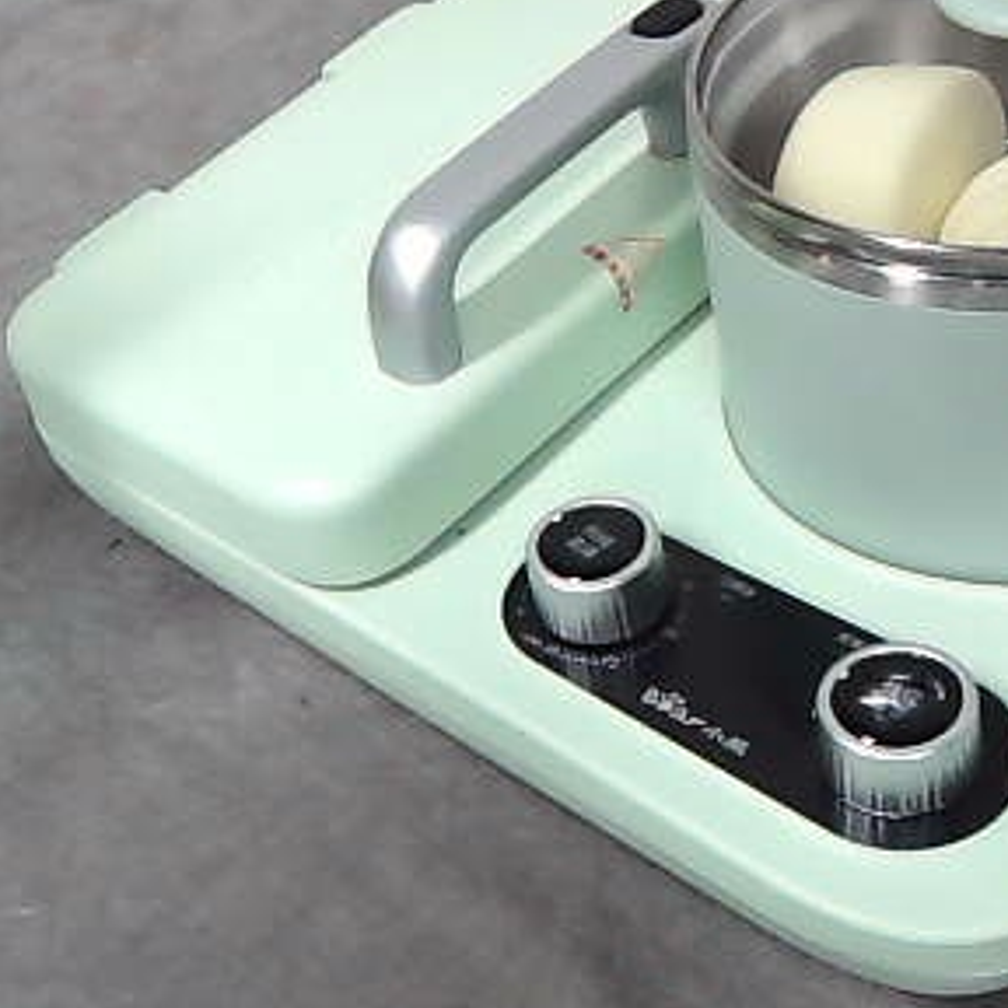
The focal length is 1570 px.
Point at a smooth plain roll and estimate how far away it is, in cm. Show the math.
Position in the image: (887, 145)
Endpoints: (797, 120), (987, 167)
Size in the image = sqrt((987 - 797)^2 + (167 - 120)^2) = 196 px
Real size ≈ 4.6 cm
Distance = focal length * real size / size in the image = 1570 * 4.6 / 196 = 36.8 cm
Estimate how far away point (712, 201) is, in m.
0.356
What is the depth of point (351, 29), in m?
0.728
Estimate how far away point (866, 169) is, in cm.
37.2
